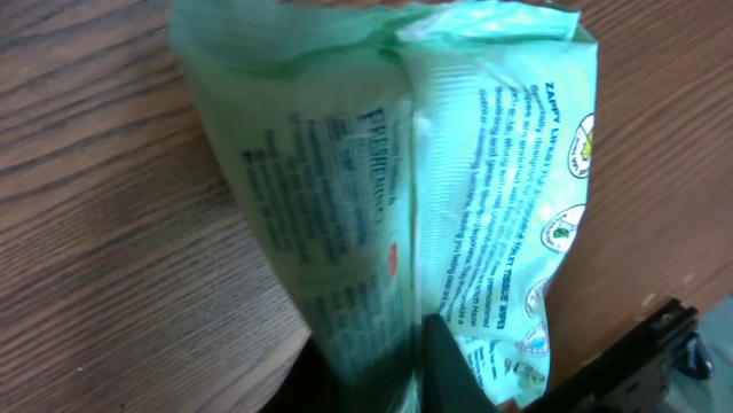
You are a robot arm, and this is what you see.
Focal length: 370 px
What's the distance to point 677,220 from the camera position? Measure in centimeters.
30.3 cm.
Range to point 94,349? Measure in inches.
6.3 in.
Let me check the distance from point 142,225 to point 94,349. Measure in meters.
0.062 m.
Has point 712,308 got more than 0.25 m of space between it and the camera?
Yes.
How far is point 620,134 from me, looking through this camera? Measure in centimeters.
24.3 cm.
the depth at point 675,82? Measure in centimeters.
24.7 cm.
